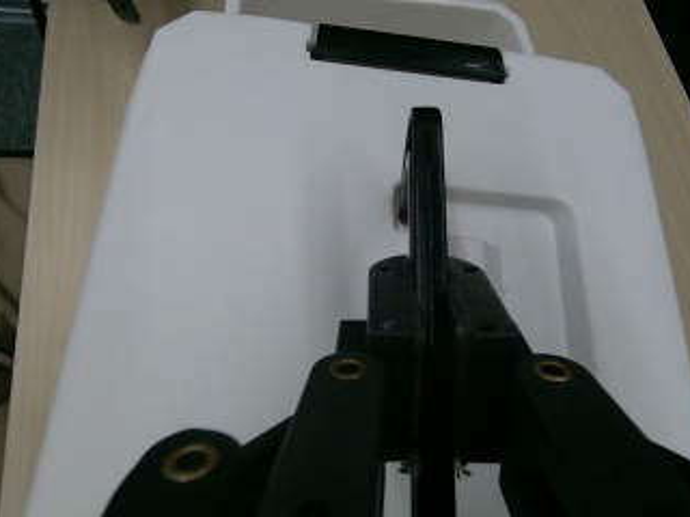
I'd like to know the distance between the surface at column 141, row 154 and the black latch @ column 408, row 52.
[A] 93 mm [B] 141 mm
A
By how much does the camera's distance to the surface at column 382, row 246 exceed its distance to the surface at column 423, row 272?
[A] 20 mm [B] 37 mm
B
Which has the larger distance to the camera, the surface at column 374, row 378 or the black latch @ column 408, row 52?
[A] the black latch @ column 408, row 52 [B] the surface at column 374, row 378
A
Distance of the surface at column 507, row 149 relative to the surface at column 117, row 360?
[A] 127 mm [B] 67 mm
A
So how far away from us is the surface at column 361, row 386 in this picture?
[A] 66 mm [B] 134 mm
A
